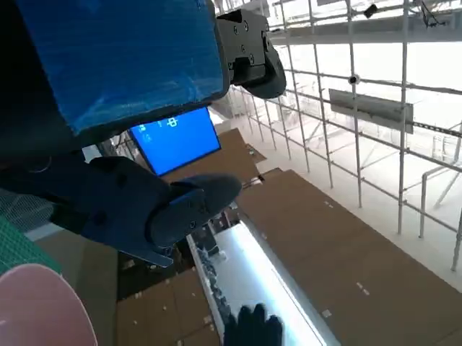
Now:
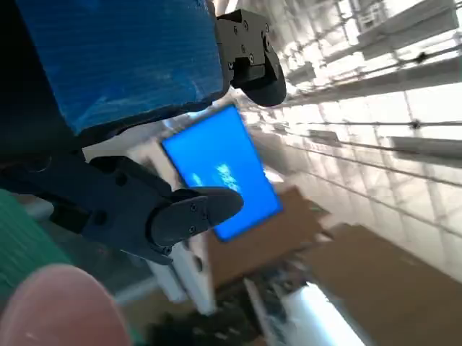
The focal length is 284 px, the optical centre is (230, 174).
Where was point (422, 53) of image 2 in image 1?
[373, 6]
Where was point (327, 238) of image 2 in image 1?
[260, 180]
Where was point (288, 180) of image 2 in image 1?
[230, 123]
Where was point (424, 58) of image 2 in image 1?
[374, 12]
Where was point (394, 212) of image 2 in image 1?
[324, 161]
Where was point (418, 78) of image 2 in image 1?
[365, 32]
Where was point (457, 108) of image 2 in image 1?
[392, 68]
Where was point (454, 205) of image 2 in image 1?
[374, 158]
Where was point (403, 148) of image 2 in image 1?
[339, 102]
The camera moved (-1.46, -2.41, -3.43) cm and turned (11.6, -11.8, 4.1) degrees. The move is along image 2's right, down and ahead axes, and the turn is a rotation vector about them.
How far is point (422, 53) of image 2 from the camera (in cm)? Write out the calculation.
Match in image 1: (373, 6)
Lens distortion: small
Without the rotation = (373, 6) rotated by (-11.6, 11.8, -4.1) degrees = (424, 49)
Parallax in y = 49 - 53 = -4 px, too small to triangulate
Estimated depth ≈ 253.8 cm
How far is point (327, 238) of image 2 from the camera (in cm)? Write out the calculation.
Match in image 1: (260, 180)
Lens distortion: small
Without the rotation = (260, 180) rotated by (-11.6, 11.8, -4.1) degrees = (326, 236)
Parallax in y = 236 - 238 = -2 px, too small to triangulate
Estimated depth ≈ 349.2 cm
